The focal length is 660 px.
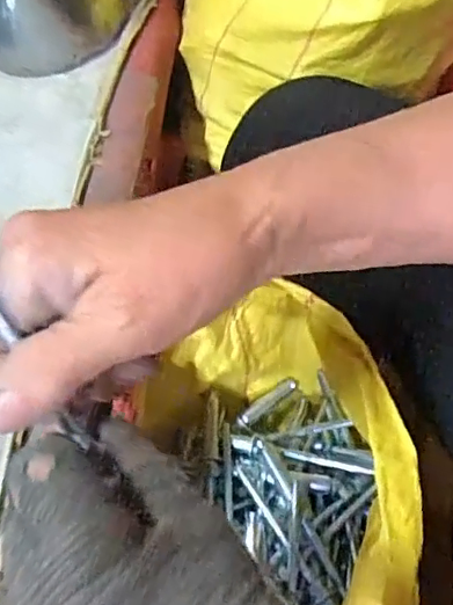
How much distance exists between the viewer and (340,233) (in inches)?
10.53

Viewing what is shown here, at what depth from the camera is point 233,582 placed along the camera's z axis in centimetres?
20.5

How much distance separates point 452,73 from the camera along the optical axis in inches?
23.39

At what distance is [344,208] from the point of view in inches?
10.23

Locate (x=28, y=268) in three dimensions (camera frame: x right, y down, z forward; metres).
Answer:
(-0.066, -0.012, 0.218)

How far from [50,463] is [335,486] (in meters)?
0.295

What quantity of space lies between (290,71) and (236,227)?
306mm

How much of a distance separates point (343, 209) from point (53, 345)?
12.4 cm

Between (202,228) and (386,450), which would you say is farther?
(386,450)

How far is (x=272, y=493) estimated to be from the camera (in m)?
0.459

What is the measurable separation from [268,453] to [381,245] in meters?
0.224

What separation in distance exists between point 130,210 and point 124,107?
0.884 feet

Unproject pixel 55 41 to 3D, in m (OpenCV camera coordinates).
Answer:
(-0.129, -0.197, 0.482)

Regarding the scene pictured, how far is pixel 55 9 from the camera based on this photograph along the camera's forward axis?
0.466 m

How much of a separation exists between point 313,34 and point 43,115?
0.682 feet

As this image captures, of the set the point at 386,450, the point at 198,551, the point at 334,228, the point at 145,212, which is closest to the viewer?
the point at 198,551

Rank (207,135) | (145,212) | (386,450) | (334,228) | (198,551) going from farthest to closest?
(207,135) → (386,450) → (334,228) → (145,212) → (198,551)

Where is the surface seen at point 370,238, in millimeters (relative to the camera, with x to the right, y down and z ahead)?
(60, -27, 273)

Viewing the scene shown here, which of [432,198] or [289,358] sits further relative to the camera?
[289,358]

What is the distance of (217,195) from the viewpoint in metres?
0.235

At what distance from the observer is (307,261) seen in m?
0.276

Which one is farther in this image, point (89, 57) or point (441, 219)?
point (89, 57)

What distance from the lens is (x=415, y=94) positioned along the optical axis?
1.731 ft
